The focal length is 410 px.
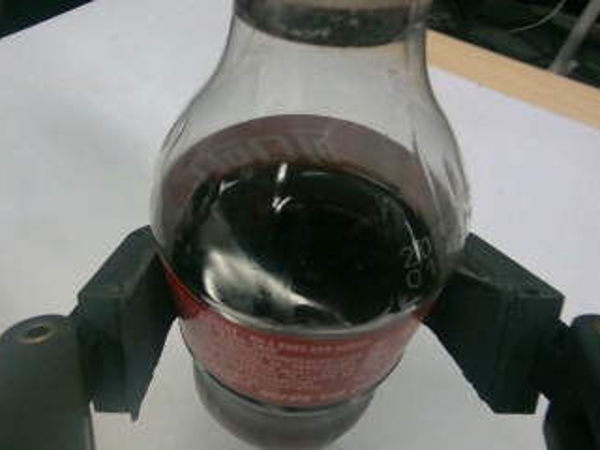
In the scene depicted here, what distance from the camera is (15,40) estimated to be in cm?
40.4

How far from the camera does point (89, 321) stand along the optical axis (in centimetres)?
6.6

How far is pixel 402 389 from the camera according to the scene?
20.6 centimetres

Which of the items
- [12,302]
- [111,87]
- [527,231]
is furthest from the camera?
[111,87]

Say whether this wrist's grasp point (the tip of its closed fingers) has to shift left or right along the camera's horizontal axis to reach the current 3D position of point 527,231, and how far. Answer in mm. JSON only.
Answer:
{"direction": "right", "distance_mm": 146}

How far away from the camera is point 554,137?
13.25 inches

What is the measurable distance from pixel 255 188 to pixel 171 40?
414mm

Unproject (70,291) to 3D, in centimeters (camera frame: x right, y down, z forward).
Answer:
(-13.5, 3.9, 22.6)

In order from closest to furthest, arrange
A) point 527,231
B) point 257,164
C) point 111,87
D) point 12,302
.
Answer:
point 257,164, point 12,302, point 527,231, point 111,87

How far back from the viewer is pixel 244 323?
68mm

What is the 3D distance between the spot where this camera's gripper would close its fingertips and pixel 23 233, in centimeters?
22.5

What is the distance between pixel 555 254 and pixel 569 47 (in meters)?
1.588

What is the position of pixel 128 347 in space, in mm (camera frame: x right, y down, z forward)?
(-29, 21, 67)

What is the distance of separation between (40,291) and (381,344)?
226 millimetres

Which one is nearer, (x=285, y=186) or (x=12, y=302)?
(x=285, y=186)

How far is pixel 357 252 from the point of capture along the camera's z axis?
0.220 ft

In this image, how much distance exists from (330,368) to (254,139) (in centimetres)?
4.2

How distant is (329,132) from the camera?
64mm

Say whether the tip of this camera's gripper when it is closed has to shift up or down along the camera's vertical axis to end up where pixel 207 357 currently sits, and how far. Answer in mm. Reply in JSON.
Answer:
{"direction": "down", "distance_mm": 21}

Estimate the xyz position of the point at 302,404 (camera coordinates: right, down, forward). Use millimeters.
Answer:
(0, 37, 83)

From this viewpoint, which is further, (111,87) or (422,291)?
(111,87)

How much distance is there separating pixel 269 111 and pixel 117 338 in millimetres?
45

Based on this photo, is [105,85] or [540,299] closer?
[540,299]

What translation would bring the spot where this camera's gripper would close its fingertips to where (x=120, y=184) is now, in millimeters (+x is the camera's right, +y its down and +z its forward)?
(-126, -35, 168)

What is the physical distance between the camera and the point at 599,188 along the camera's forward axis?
0.988ft

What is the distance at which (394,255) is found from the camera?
6.9cm

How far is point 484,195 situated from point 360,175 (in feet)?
0.837
